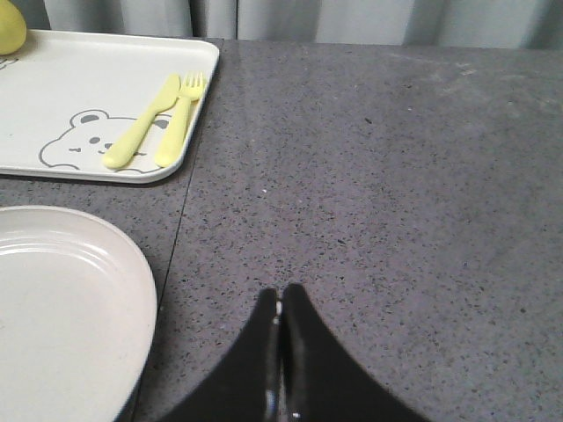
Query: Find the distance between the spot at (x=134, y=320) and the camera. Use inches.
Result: About 10.3 inches
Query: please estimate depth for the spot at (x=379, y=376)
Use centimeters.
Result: About 25.1 centimeters
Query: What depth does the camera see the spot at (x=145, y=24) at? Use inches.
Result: About 22.9 inches
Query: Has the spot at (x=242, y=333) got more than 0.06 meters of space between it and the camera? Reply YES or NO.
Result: YES
